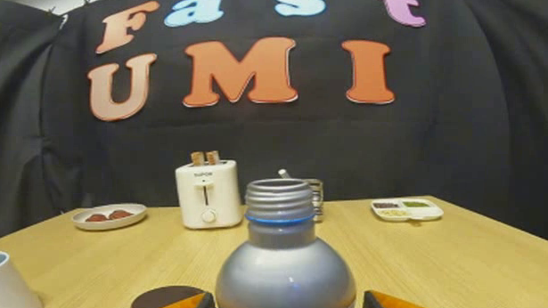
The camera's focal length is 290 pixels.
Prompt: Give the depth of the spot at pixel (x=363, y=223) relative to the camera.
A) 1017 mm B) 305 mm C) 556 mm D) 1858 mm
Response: C) 556 mm

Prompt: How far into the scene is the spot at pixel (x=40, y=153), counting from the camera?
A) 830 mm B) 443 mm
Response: A) 830 mm

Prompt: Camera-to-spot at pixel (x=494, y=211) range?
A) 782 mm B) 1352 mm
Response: A) 782 mm

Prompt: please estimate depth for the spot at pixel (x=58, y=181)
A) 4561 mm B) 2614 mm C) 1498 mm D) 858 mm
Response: D) 858 mm

